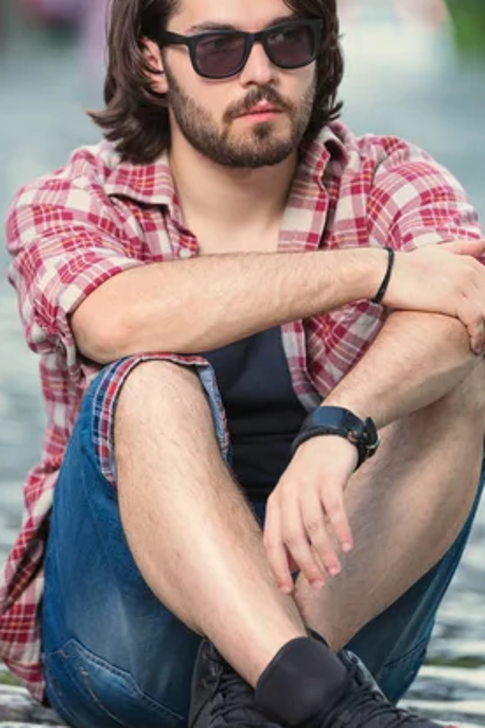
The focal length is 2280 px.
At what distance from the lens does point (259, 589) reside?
11.0 ft

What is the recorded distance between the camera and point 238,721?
3330 mm

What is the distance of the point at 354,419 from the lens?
11.6ft

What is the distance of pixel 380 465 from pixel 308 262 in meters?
0.37

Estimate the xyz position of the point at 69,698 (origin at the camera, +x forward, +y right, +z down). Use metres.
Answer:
(3.93, -0.30, 0.58)

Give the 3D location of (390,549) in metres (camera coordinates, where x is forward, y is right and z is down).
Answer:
(3.62, 0.24, 0.29)

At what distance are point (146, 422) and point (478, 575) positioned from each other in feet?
7.32

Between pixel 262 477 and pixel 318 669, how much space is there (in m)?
0.70

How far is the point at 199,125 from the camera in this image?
13.5 ft

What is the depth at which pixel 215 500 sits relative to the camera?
11.2 feet

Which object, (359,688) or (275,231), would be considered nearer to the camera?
(359,688)

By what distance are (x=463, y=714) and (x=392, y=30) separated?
1685 inches

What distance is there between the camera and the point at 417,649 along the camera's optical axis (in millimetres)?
3987

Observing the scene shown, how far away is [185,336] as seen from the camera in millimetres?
3700

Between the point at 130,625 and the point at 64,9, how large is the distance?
32636 millimetres

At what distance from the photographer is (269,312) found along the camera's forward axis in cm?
374

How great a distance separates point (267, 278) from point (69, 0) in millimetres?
32501

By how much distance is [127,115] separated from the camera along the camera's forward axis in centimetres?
429

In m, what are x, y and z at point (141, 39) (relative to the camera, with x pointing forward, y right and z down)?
(4.25, -0.19, -0.61)
